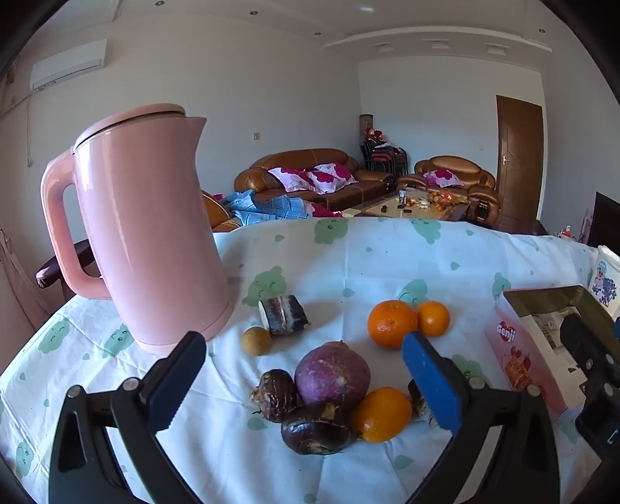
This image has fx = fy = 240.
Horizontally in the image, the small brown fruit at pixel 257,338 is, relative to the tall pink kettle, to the right.
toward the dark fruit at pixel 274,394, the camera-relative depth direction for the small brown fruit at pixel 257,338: closer
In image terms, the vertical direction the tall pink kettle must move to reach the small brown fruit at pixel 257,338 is down.
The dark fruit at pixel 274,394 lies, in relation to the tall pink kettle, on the right side of it in the image.
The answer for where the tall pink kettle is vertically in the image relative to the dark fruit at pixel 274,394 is up.
